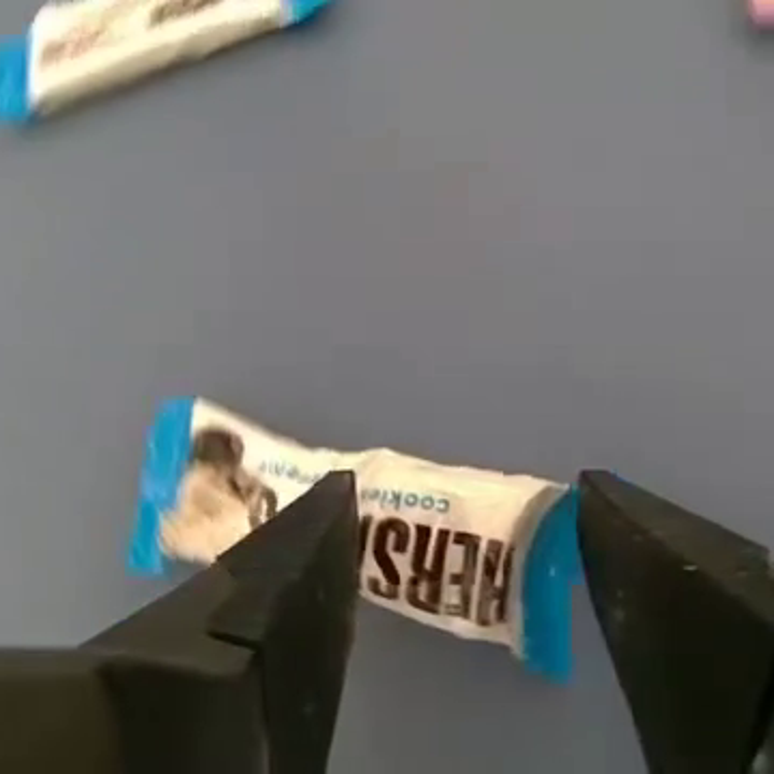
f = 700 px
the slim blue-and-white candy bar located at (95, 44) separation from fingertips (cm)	16.1
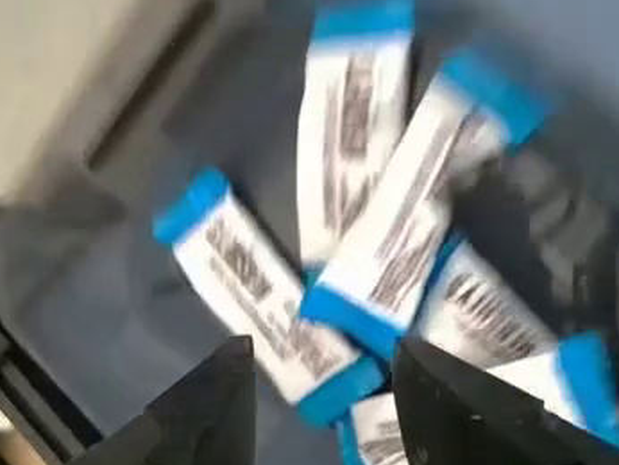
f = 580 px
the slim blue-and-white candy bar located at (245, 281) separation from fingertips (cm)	8.8
